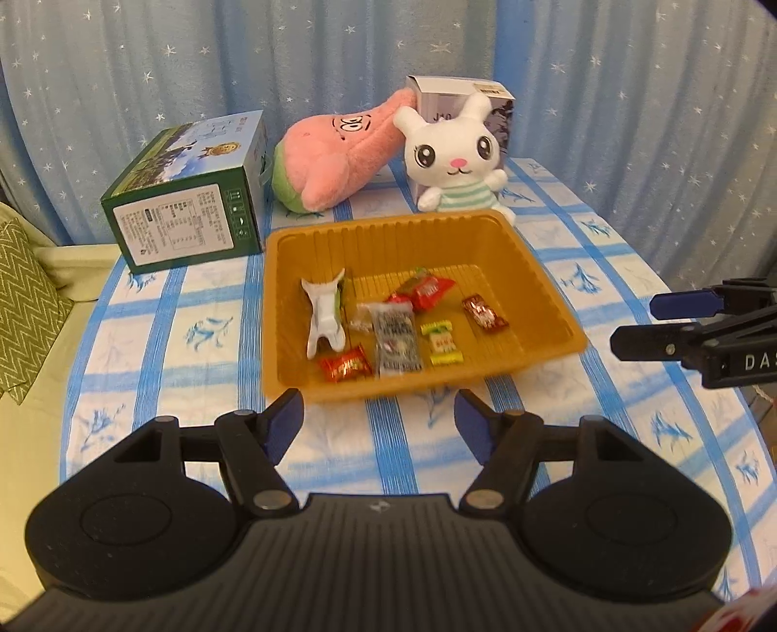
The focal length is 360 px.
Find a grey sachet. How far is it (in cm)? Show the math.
Pixel: (396, 341)
Opposite edges: (376, 341), (416, 333)
Size in the image = sqrt((416 - 376)**2 + (341 - 333)**2) = 41 px
Real size ~ 3.9 cm
Depth = focal length * real size / size in the image = 360 * 3.9 / 41 = 34.2 cm
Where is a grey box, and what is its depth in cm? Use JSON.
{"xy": [462, 93], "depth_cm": 41.1}
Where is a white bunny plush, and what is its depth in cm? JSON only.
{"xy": [457, 156], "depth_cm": 39.9}
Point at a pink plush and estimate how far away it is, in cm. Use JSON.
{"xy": [335, 156], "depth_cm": 44.9}
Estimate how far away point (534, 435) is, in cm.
8.4
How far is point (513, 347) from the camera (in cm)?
35.6
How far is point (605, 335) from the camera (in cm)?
36.7
